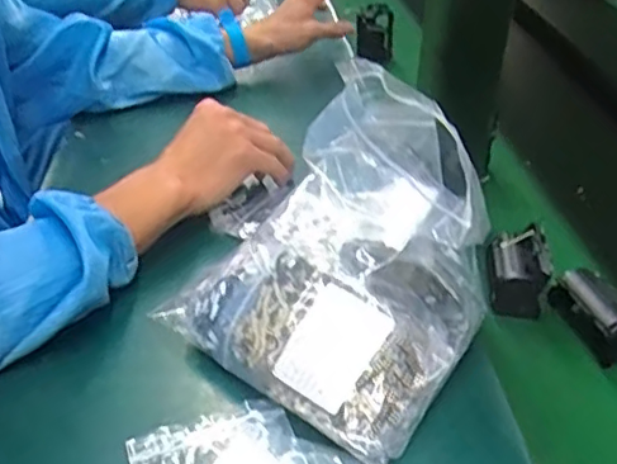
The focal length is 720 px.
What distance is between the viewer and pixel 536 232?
56.5cm

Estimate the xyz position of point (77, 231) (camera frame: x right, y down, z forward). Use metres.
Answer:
(-0.161, 0.000, 0.496)

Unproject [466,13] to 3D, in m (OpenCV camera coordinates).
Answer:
(0.094, -0.130, 0.430)

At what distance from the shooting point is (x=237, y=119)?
61.5 cm

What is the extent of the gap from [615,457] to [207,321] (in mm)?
274

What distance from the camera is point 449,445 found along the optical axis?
1.459 feet

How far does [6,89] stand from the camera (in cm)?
74.4

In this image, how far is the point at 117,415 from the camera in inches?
17.66

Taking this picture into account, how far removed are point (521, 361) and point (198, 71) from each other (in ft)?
1.708

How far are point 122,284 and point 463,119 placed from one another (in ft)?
0.908

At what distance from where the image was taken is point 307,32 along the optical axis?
2.895ft

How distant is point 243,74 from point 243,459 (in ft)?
1.865

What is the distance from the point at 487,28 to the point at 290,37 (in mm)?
470

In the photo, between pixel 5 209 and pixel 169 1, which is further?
pixel 169 1

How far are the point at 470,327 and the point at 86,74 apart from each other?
0.512 meters

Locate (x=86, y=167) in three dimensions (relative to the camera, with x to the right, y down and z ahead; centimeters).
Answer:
(-24.8, -7.2, 79.5)

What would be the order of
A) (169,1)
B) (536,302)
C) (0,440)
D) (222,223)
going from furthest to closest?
(169,1), (222,223), (536,302), (0,440)

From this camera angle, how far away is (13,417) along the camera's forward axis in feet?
1.474

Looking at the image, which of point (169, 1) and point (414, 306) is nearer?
point (414, 306)

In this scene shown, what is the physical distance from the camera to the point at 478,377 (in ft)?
1.604

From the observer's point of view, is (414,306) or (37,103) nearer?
(414,306)

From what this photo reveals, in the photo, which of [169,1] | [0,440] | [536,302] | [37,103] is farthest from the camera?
[169,1]

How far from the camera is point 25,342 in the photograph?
0.476 m
